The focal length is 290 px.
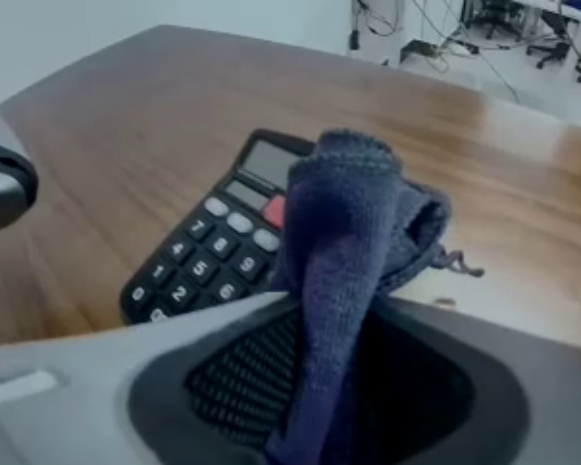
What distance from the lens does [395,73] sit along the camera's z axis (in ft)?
1.037

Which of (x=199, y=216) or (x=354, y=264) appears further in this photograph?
(x=199, y=216)

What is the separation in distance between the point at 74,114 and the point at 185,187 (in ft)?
0.874

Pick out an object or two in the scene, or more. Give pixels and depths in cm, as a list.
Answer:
- calculator [216,229]: 17.2 cm
- cloth [339,221]: 9.2 cm

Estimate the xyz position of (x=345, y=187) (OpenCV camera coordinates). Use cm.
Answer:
(1.7, -1.4, 8.9)

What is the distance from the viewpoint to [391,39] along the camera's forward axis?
1.274 meters

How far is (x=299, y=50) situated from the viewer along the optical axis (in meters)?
0.387

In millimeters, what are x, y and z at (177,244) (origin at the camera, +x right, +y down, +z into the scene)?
(-66, 9, 173)

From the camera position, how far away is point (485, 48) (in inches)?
75.21

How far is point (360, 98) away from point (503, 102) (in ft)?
0.567

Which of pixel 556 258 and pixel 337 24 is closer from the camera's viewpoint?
pixel 556 258

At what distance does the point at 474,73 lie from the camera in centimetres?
167.6

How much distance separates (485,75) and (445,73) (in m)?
0.342

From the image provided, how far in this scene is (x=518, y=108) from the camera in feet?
0.811

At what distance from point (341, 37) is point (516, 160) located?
4.242 feet

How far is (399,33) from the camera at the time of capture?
126.0 cm

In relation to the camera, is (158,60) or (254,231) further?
(158,60)

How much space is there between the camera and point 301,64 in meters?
0.355
